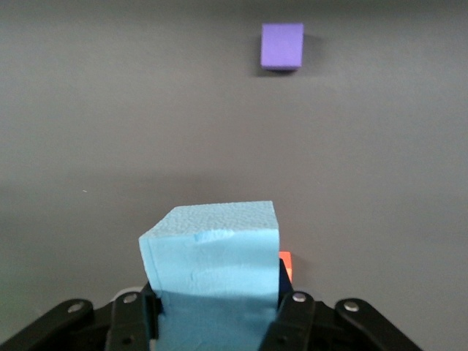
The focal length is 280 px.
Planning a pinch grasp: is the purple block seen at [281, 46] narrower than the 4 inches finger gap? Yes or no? Yes.
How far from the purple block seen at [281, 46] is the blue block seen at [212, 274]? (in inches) 15.8 inches.
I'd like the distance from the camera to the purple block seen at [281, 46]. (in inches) 17.1 inches.
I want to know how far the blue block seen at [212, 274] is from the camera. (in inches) 4.9 inches.
